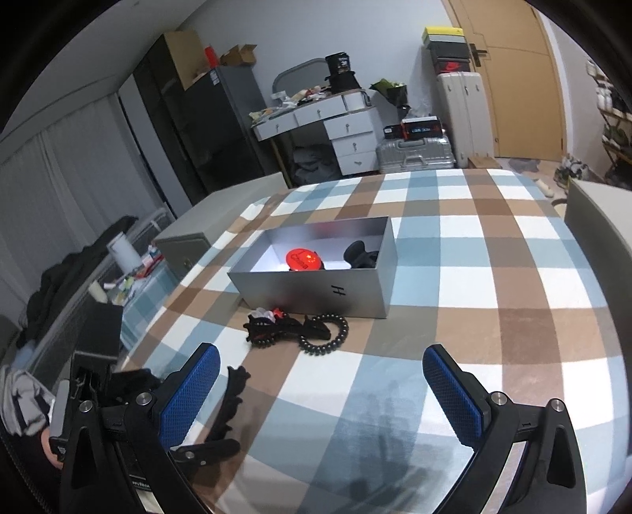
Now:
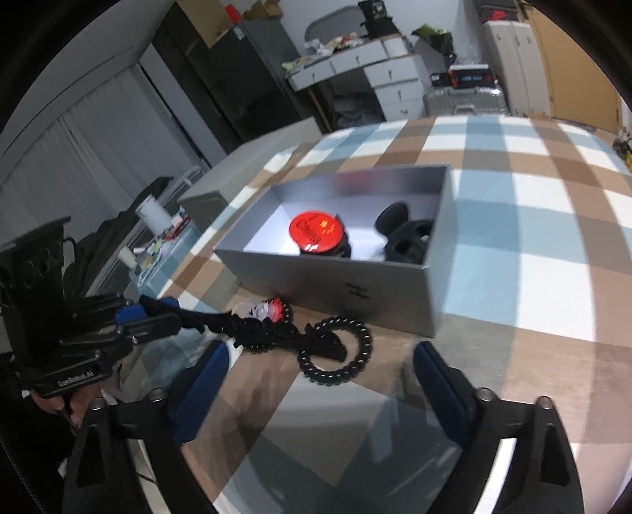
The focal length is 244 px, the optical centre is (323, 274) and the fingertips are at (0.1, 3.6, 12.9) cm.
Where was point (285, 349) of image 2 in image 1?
[288, 336]
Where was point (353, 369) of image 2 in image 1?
[338, 341]
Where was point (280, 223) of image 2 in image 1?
[270, 258]
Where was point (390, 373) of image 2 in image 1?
[361, 340]
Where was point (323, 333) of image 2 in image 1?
[315, 323]
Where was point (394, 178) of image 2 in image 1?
[353, 225]
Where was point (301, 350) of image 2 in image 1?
[300, 336]
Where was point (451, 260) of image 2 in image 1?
[393, 276]
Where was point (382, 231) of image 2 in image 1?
[348, 259]
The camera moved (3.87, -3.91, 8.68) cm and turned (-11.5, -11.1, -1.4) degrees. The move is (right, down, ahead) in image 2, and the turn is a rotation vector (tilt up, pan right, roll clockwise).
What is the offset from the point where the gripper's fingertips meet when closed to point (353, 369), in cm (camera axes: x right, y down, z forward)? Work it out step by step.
Match in image 1: (338, 341)
Lens distortion: small
Without the rotation = (338, 341) rotated by (11.5, 11.1, 1.4) degrees = (384, 292)
Shift in y = 292 - 369 = -77 px
Pixels from centre = 292 - 274 = 18 px
Depth = (focal length * move down - pixels from centre * move ahead) / shift = (244 * (-3.91) - 18 * 8.68) / (-77) = (-954.04 - 156.24) / (-77) = -1110.28 / (-77) = 14.4 cm
Right of the camera ~ 1.9 cm
Down from the camera ~ 5.9 cm
Offset = (right, down, depth) - fingertips = (1.9, 5.9, 14.4) - (0.1, 3.6, 12.9) = (1.8, 2.3, 1.5) cm
Between the fingers? no
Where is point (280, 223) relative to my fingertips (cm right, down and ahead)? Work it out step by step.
Match in image 1: (270, 258)
Lens distortion: small
Without the rotation = (270, 258) rotated by (11.5, 11.1, 1.4) degrees = (318, 208)
Shift in x = 318 - 280 = 38 px
Pixels from centre = 318 - 323 = -5 px
Depth = (focal length * move right - pixels from centre * move ahead) / shift = (244 * 3.87 - (-5) * 8.68) / 38 = (944.28 - (-43.4)) / 38 = 987.68 / 38 = 26.0 cm
Right of the camera ~ -4.7 cm
Down from the camera ~ -5.6 cm
Offset = (right, down, depth) - fingertips = (-4.7, -5.6, 26.0) - (0.1, 3.6, 12.9) = (-4.8, -9.2, 13.1) cm
Between the fingers? no
